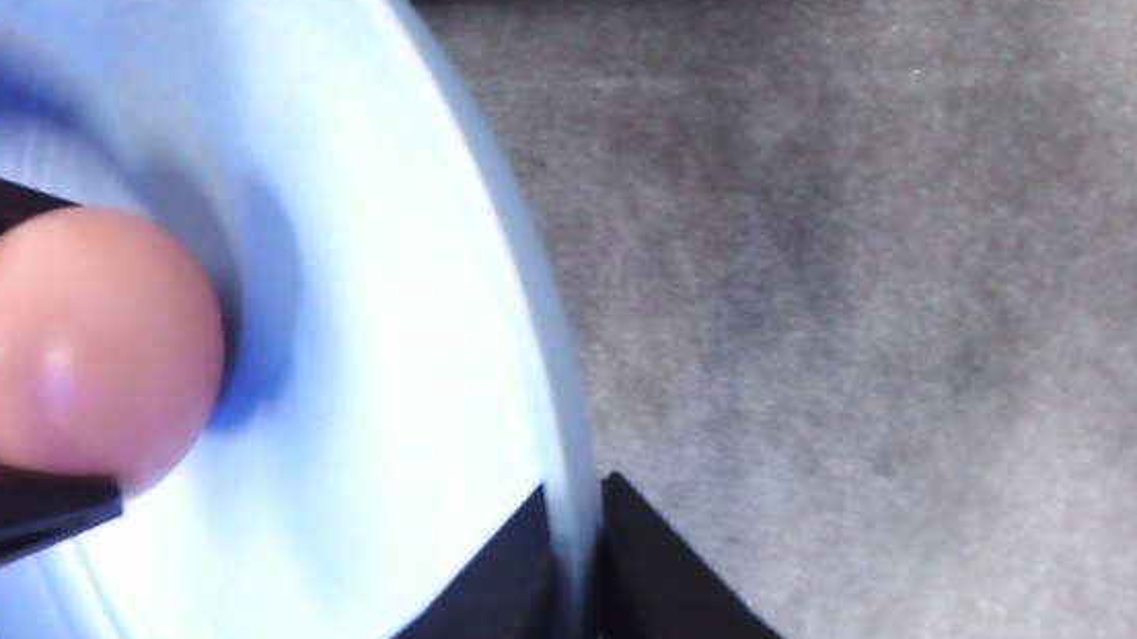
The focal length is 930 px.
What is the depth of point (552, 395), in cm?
9.5
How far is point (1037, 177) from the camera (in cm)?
16.5
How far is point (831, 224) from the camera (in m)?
0.187
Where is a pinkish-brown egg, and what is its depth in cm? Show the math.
Location: (81, 344)
Opposite edges: (69, 472), (92, 208)
Span in the image = √((92 - 69)² + (472 - 208)²) = 265 px
Actual span ≈ 4.6 cm
Depth = focal length × actual span / span in the image = 930 × 4.6 / 265 = 16.1 cm
